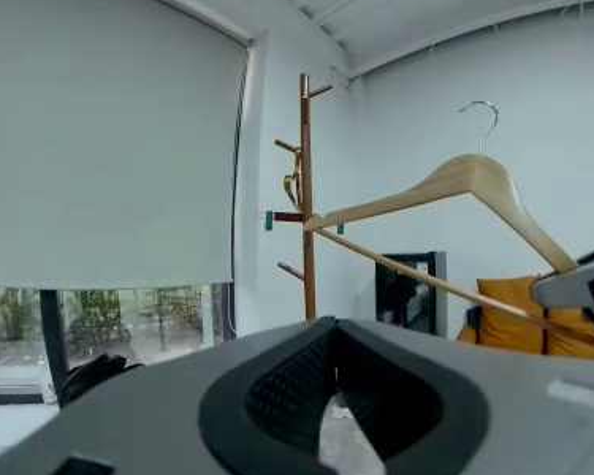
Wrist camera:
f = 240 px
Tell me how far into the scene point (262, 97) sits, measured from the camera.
4.1 ft
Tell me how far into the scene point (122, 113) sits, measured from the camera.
3.1 ft
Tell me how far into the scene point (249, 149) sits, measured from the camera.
4.3 ft
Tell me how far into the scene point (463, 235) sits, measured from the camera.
4.7 ft
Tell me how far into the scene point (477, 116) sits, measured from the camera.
4.2 ft
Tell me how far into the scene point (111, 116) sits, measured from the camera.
2.9 ft
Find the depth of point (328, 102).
5.6 ft
